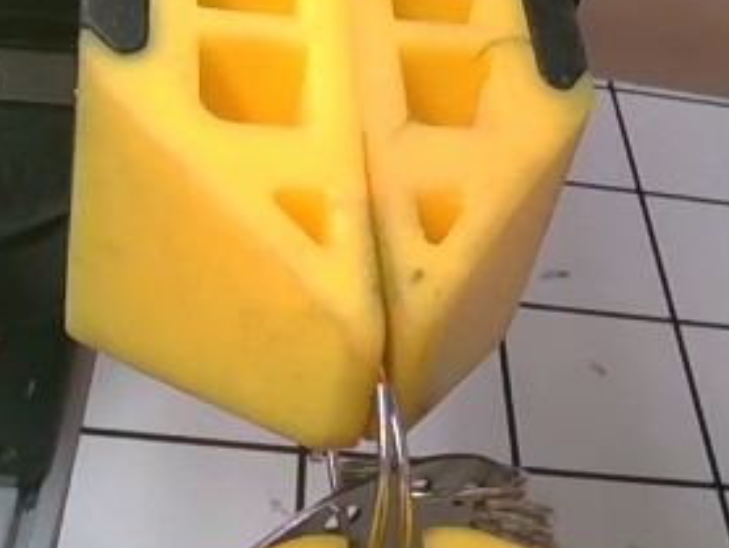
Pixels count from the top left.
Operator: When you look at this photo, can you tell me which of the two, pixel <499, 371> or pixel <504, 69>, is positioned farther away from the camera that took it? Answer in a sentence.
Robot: Between pixel <499, 371> and pixel <504, 69>, the one lying at greater depth is pixel <499, 371>.
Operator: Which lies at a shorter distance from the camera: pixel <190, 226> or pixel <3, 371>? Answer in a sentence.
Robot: Comparing pixel <190, 226> and pixel <3, 371>, the smaller distance from the camera belongs to pixel <190, 226>.
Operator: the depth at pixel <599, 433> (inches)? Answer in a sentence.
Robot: The distance between the camera and pixel <599, 433> comes out to 20.0 in.
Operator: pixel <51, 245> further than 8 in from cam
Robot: Yes
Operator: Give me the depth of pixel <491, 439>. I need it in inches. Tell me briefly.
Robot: Judging by eye, pixel <491, 439> is 19.4 in from the camera.
